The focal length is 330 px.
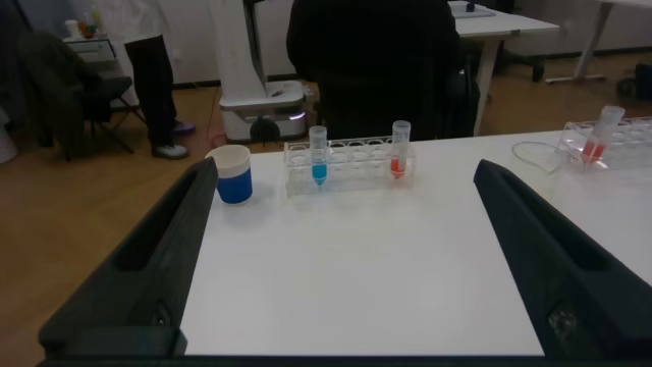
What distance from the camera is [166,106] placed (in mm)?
2100

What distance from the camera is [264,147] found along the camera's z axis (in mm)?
2264

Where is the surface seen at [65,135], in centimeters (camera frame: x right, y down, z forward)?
(-165.8, -30.7, 212.0)

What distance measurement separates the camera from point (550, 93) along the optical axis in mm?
2759

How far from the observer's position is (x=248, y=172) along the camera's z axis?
0.57m

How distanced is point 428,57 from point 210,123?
2015mm

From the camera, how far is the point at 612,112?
0.57m

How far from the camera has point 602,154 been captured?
1.995 ft

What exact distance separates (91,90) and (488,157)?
249.9 centimetres

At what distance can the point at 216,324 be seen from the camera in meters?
0.41

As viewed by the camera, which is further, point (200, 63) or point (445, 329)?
point (200, 63)

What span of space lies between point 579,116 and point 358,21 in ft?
7.43

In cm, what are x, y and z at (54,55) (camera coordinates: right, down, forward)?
(-171.4, -81.7, 210.0)

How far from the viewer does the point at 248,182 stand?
0.58 metres

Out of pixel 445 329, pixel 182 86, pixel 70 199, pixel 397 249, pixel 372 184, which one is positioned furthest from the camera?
pixel 182 86

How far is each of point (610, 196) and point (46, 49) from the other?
9.222ft

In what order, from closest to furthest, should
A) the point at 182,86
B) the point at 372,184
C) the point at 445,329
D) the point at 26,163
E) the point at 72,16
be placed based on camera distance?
the point at 445,329, the point at 372,184, the point at 26,163, the point at 72,16, the point at 182,86

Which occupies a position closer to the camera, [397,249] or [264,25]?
[397,249]

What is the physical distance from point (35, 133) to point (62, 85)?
421 mm

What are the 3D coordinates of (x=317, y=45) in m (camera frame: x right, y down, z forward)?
(-0.009, -0.441, 1.059)

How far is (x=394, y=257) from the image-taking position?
1.583ft

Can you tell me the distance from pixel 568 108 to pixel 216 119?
9.068ft

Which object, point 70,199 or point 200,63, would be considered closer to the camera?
point 70,199
